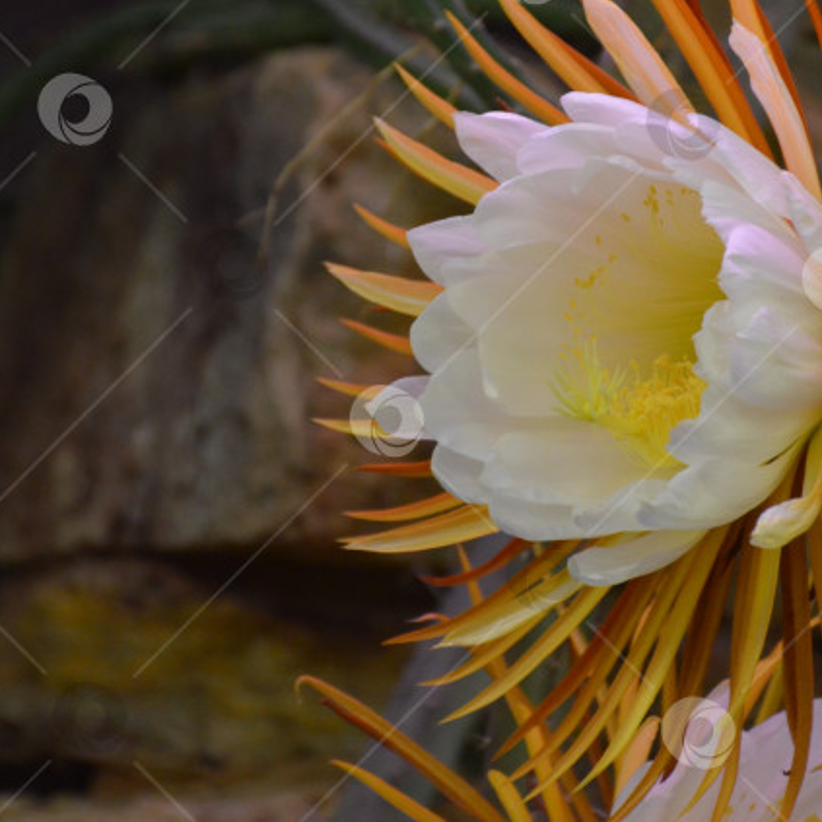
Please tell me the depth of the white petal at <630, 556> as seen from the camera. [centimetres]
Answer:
55.5 cm from the camera.
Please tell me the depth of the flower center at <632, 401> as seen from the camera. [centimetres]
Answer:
58.4 cm from the camera.
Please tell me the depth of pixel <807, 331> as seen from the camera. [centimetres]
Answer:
54.4 cm from the camera.
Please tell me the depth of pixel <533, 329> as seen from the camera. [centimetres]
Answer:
58.3 cm from the camera.
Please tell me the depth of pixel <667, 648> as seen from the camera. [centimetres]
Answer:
57.2 cm from the camera.
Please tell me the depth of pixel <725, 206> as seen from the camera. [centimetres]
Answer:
54.1 cm from the camera.
